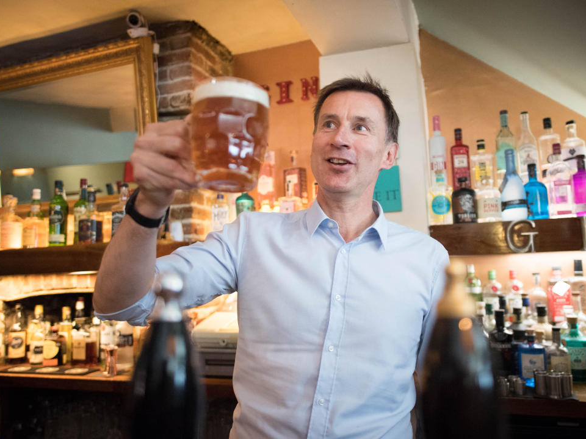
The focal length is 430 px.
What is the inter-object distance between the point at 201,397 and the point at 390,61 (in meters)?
1.96

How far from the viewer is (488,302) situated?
2.12 m

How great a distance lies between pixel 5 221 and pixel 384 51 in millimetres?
2497

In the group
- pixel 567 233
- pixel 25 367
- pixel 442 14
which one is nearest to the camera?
pixel 567 233

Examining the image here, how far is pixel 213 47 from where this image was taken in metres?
2.72

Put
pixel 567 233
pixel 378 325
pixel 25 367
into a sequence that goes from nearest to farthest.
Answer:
pixel 378 325
pixel 567 233
pixel 25 367

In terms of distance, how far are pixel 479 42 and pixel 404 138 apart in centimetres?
70

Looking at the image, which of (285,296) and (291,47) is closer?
(285,296)

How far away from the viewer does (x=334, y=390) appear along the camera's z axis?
3.04 ft

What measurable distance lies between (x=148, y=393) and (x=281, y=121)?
8.10 feet

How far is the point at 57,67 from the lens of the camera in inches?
108

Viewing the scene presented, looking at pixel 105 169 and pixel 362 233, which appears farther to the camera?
pixel 105 169

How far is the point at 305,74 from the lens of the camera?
2.69 meters

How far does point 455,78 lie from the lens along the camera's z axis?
8.00 feet

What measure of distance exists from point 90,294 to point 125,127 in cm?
111

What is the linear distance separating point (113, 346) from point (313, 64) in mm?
2019

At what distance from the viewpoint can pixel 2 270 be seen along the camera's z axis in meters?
2.56

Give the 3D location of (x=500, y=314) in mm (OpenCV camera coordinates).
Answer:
(766, 353, 1596)

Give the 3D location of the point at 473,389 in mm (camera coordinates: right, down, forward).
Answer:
(145, 137, 346)

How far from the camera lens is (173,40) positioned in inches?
102

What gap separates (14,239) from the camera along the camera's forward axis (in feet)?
8.89

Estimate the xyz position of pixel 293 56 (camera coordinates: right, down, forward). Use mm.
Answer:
(2, -1031, 2730)

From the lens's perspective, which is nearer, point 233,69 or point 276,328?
point 276,328
